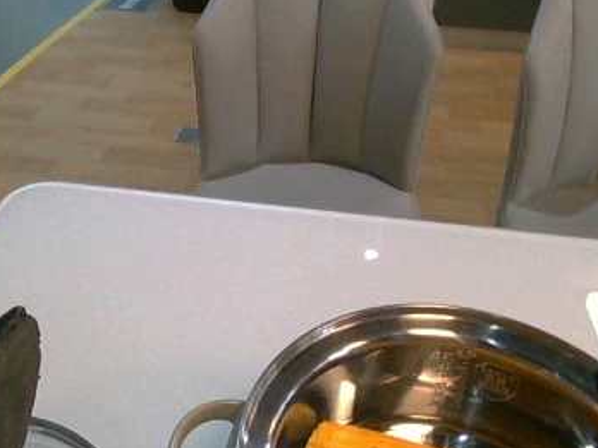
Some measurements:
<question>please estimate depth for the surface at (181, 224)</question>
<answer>About 77.9 centimeters</answer>
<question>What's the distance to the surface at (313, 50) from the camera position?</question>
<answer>About 139.6 centimeters</answer>
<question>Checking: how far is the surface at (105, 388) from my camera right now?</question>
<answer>About 56.7 centimeters</answer>
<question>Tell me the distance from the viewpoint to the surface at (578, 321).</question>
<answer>About 67.9 centimeters</answer>
